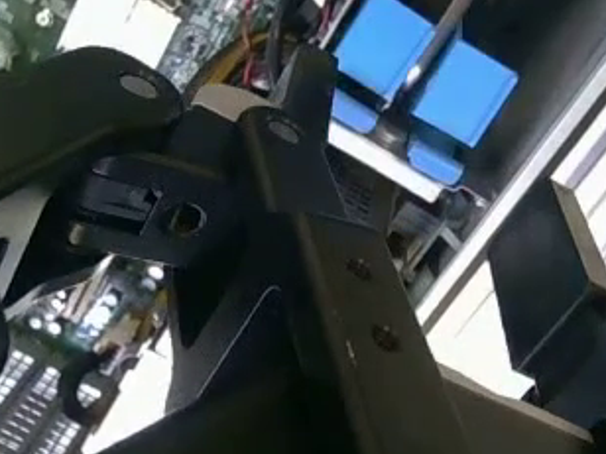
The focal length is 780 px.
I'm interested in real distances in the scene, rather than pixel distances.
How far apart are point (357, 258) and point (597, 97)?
0.144 m

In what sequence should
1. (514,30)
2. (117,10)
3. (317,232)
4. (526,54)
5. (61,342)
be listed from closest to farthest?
(317,232) → (526,54) → (514,30) → (117,10) → (61,342)

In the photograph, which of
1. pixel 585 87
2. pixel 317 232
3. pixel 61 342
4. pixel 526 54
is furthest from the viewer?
pixel 61 342

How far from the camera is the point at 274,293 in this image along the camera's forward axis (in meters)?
0.090

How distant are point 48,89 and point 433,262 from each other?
18.4 cm

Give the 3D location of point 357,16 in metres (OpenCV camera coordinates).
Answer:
(0.016, -0.061, 0.221)

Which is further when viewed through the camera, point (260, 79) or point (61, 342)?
point (61, 342)

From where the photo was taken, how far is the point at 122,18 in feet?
1.206

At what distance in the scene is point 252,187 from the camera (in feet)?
0.332

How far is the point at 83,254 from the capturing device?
0.102 metres

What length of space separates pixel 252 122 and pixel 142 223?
21mm

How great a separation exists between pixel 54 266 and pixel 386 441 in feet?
0.168

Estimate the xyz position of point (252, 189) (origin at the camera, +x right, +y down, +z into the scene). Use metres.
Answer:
(-0.006, -0.005, 0.101)

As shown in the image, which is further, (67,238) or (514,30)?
(514,30)

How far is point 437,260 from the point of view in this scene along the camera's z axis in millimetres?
259

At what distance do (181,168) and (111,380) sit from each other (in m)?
0.334

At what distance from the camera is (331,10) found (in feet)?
0.983

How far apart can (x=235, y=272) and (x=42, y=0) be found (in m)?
0.315

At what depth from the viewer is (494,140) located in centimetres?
26.0

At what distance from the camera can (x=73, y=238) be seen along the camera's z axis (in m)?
0.100

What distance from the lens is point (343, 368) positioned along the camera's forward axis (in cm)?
7.5

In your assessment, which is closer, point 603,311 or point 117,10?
point 603,311

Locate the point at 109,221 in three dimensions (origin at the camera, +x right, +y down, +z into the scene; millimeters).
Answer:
(-24, -1, 102)
